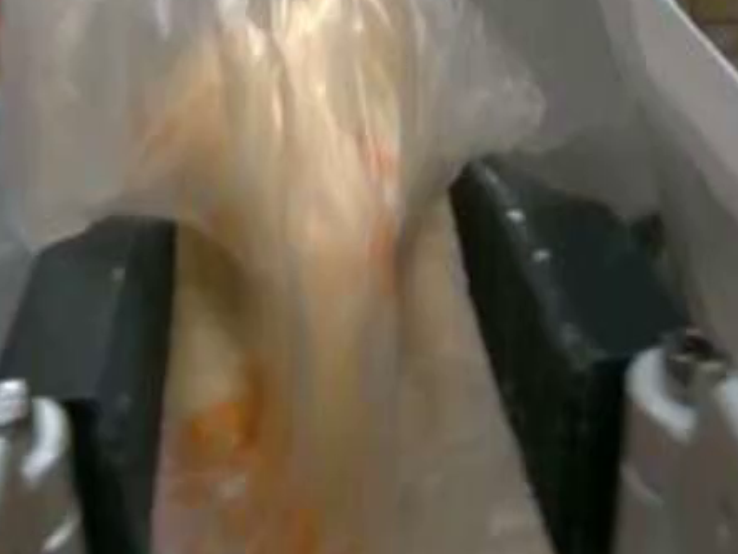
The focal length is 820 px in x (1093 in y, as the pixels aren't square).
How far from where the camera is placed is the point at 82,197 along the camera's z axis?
0.104 m

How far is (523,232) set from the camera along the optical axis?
0.339 ft

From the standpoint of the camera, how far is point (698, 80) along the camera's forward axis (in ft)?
0.592

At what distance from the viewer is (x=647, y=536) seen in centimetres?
8.8

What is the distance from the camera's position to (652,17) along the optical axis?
19.3 cm

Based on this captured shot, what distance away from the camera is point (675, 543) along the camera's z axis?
8.6cm

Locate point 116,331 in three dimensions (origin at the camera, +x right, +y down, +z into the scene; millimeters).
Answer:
(-28, 5, 87)

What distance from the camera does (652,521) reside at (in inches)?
3.42

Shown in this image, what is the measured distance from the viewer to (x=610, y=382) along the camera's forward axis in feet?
0.287

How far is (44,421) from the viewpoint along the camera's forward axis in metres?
0.077
